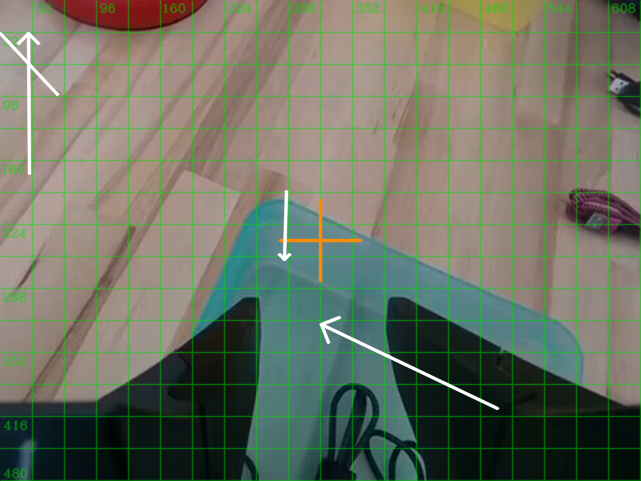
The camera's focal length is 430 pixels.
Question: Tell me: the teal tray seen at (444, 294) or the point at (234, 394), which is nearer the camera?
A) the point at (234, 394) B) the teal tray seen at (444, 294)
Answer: A

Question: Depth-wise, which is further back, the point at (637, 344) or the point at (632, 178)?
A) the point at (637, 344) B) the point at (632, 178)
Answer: B

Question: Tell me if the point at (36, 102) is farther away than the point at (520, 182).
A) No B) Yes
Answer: A

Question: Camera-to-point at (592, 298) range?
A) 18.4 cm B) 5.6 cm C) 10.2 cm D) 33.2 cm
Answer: D

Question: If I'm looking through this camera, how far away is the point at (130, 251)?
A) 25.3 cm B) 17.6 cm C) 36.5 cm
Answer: A

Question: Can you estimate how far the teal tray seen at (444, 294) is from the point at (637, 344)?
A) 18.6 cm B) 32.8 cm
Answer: A

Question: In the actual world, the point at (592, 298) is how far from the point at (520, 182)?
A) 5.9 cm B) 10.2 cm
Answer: B

